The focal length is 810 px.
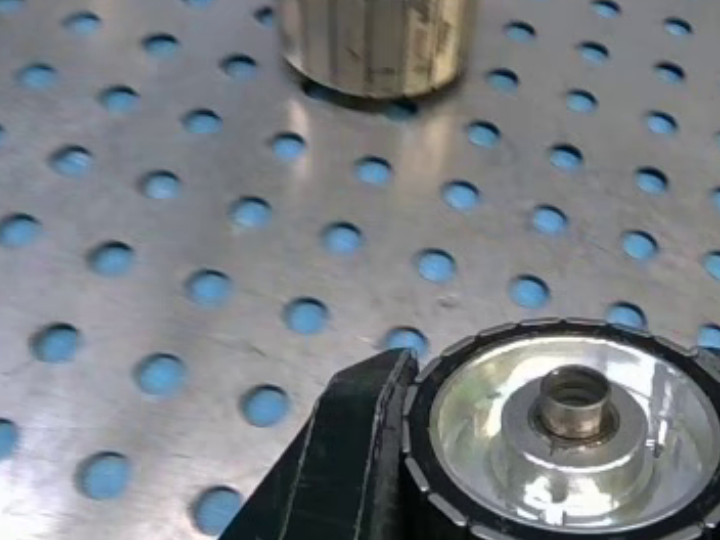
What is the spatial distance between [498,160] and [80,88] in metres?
0.078

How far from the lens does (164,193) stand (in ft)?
0.464

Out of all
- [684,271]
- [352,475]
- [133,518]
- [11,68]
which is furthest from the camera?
[11,68]

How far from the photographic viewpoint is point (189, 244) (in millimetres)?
133

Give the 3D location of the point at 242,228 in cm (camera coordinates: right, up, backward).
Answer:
(-1.9, 0.7, -13.6)

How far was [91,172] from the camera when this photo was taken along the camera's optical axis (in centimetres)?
14.2

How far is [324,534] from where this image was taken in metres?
0.065

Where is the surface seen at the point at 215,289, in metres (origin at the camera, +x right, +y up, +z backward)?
(-0.022, -0.003, -0.129)

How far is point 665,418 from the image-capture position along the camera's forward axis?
80 mm

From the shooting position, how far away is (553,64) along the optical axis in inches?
6.35

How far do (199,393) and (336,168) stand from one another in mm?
48

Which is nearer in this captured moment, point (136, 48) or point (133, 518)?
point (133, 518)

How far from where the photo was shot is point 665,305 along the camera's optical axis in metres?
0.128

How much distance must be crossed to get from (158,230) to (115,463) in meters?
0.040

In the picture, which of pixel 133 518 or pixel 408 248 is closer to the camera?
pixel 133 518

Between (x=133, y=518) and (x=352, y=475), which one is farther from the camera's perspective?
(x=133, y=518)

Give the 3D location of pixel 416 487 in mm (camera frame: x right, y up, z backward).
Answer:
(5, -21, -76)

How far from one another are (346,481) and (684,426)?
3.6 centimetres

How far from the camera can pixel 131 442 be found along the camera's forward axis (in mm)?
113

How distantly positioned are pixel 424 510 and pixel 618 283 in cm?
6.9

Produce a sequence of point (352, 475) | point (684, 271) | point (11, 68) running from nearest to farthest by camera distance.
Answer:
1. point (352, 475)
2. point (684, 271)
3. point (11, 68)

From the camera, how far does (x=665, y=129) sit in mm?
154

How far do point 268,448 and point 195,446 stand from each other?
0.010m
